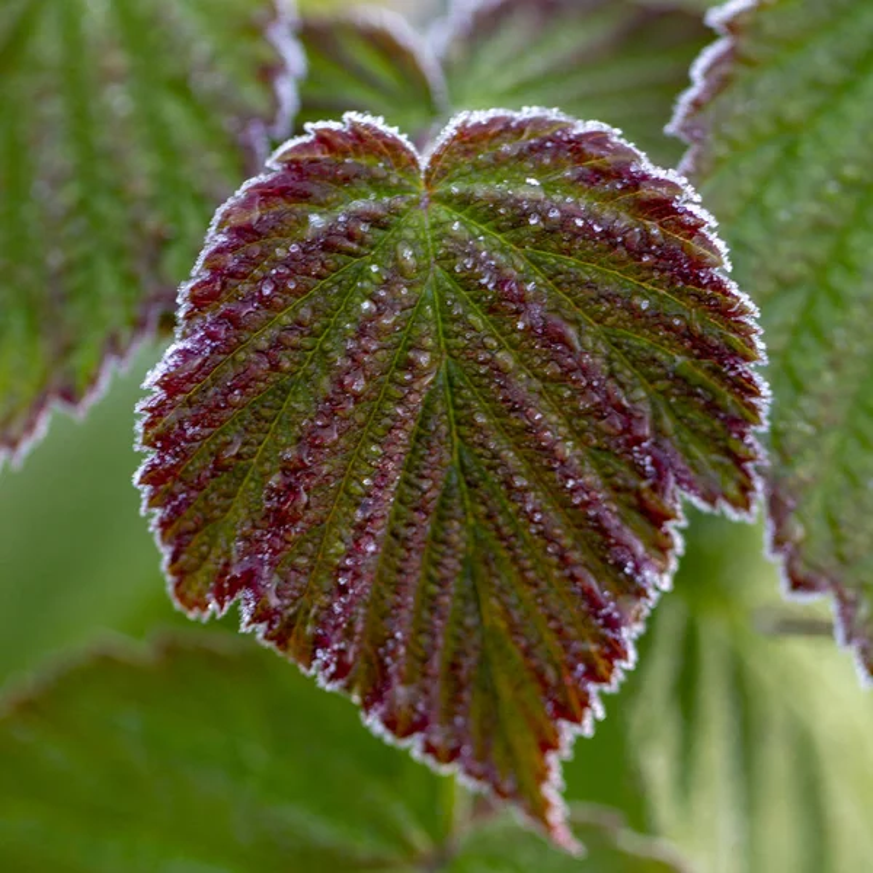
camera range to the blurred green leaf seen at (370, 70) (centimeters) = 17.5
